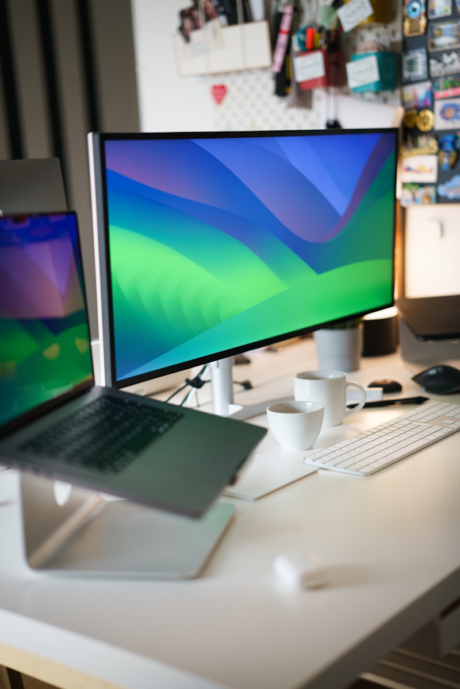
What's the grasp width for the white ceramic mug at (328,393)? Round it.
0.1 m
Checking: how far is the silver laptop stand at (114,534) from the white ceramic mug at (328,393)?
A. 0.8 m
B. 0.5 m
B. 0.5 m
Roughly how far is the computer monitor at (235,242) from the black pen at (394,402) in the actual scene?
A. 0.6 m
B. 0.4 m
B. 0.4 m
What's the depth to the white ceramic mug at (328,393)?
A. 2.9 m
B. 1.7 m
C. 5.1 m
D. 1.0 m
B. 1.7 m
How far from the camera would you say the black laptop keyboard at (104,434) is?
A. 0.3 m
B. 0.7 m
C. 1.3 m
C. 1.3 m
